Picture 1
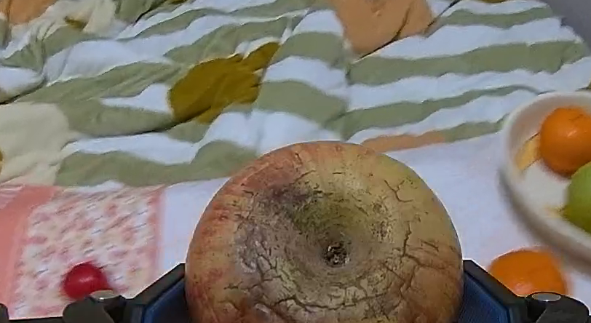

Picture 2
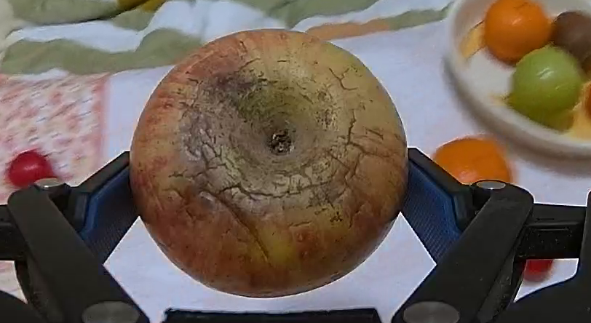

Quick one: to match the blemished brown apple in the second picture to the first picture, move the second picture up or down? down
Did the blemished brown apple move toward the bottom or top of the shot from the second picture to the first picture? bottom
